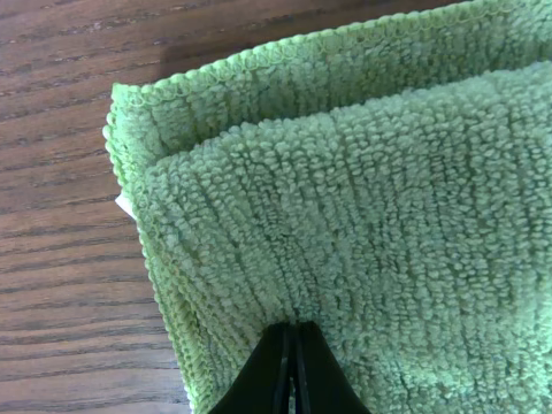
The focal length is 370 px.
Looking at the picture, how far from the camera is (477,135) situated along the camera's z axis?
0.070 m

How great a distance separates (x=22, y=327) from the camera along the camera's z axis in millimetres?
109

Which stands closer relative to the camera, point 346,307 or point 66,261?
point 346,307

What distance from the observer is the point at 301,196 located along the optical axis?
7.7 centimetres

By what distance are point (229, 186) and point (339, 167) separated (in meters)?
0.023

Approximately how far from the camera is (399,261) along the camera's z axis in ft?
0.260

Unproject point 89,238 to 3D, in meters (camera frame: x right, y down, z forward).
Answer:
(-0.050, 0.009, 0.102)

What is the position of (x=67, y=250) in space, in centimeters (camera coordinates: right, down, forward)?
(-5.7, 1.2, 10.3)

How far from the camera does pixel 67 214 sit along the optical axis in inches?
4.02

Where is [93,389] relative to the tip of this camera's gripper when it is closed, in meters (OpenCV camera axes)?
(-0.055, 0.018, 0.013)

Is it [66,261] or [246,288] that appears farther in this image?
[66,261]

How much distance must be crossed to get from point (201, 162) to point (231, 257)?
21 millimetres

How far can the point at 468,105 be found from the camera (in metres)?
0.070

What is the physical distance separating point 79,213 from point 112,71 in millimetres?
38

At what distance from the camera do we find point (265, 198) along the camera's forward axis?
0.253 ft

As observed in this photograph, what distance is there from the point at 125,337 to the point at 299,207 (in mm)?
65

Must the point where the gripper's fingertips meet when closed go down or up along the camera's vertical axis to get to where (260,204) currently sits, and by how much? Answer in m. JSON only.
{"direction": "up", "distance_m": 0.034}

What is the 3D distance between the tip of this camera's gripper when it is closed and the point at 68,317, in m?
0.062

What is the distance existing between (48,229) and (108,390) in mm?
48

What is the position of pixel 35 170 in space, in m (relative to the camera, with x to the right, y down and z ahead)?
(-0.064, -0.010, 0.101)

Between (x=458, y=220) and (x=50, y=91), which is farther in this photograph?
(x=50, y=91)

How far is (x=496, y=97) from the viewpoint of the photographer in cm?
6.9

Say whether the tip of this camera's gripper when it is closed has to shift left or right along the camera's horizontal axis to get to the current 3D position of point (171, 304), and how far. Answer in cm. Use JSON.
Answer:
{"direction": "left", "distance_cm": 2.7}

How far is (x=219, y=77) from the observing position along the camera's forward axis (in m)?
0.078

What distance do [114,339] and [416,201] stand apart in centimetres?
8.8
